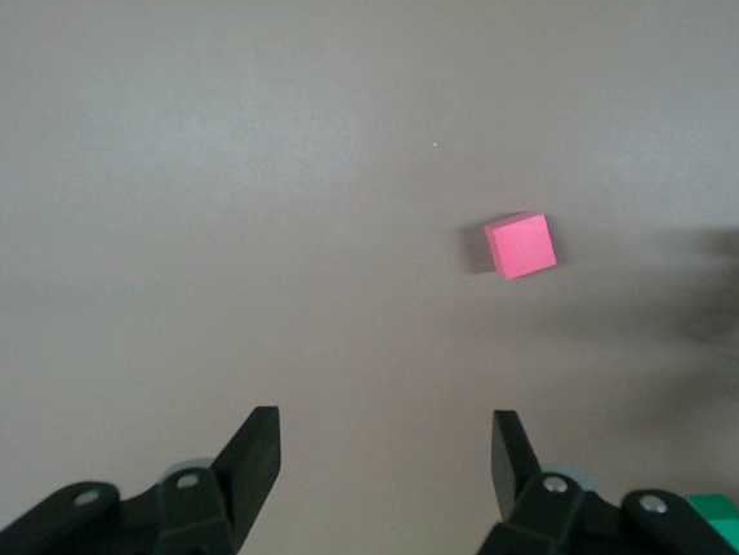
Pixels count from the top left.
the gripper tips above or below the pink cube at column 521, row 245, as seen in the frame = below
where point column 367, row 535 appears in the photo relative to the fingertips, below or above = below
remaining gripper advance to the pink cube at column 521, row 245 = 16 inches
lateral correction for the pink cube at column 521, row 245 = right
